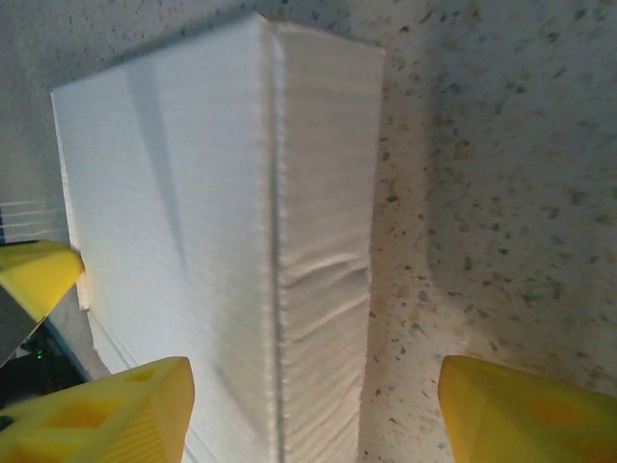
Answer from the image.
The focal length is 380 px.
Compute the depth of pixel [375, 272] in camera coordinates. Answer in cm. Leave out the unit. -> 11.1
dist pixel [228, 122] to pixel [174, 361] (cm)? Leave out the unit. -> 5.5
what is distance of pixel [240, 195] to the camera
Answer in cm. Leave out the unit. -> 8.2
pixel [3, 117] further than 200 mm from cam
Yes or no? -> yes
